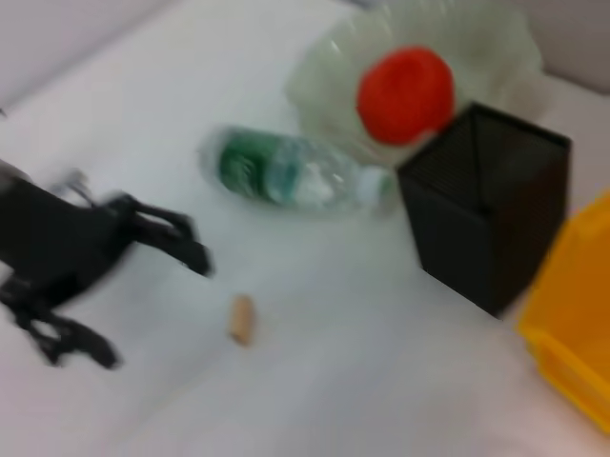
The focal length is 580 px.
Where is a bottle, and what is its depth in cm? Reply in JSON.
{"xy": [289, 171], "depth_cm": 47.2}
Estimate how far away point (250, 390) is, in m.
0.41
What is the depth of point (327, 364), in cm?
40.8
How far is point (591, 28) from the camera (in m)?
0.47
